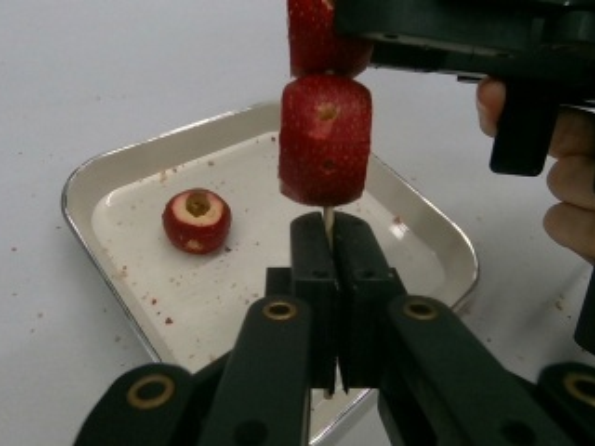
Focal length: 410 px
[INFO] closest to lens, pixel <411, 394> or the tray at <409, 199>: pixel <411, 394>
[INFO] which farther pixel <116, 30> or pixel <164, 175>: pixel <116, 30>
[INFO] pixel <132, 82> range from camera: 25 cm
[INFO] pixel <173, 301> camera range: 16 cm
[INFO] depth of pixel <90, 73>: 25 cm
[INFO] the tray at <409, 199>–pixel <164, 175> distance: 13 cm
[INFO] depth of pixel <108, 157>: 18 cm
